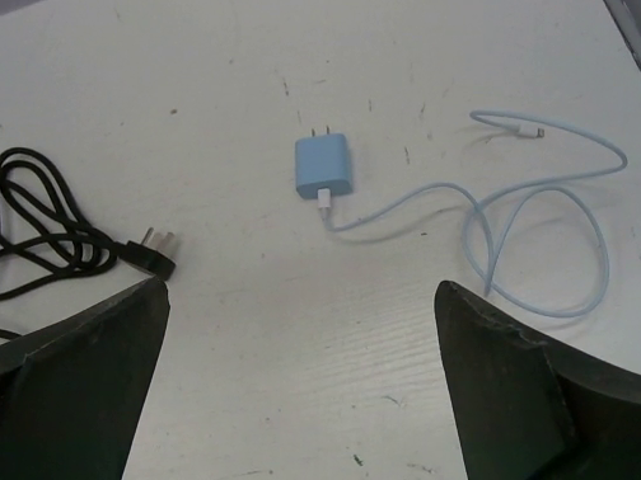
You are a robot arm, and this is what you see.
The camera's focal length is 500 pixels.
Q1. Quick one: depth of point (562, 465) (centimeters)? Number only.
A1. 7.2

Q2. Which one is closer to the lens, point (426, 434) or point (13, 3), in this image?
A2. point (426, 434)

Q3. Compare the depth of point (234, 173) and point (183, 23); which is closer to the camera?
A3. point (234, 173)

